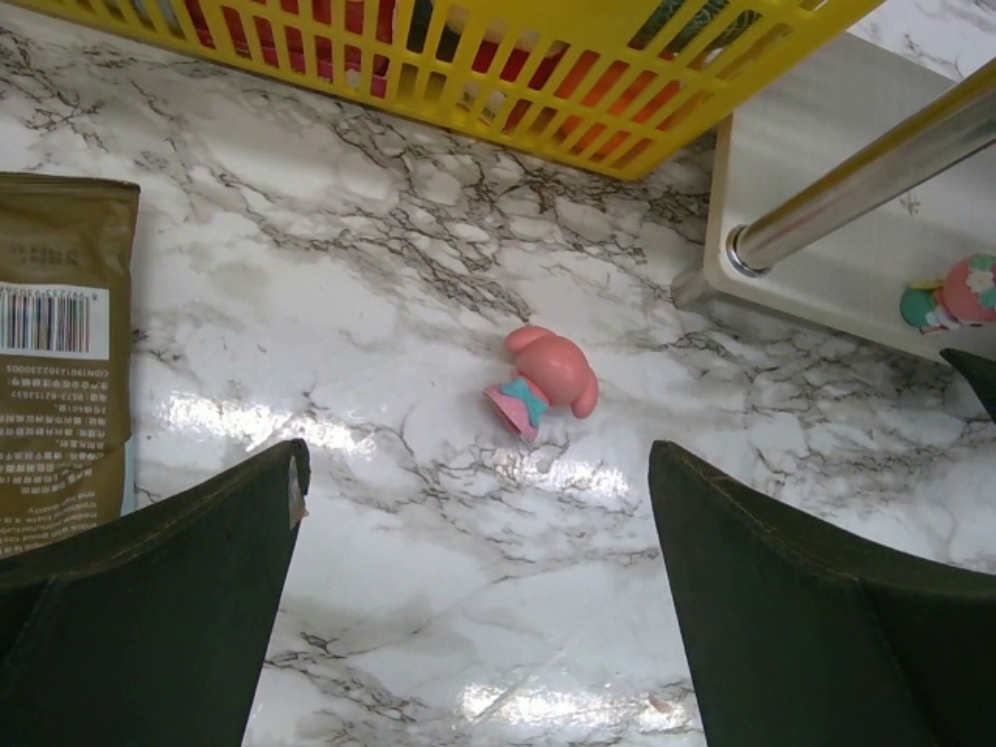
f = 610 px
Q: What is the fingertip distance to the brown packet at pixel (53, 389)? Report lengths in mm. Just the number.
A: 226
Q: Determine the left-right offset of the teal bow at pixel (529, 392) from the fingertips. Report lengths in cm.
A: right: 2
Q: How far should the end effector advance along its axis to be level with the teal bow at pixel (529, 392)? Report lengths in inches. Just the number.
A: 5
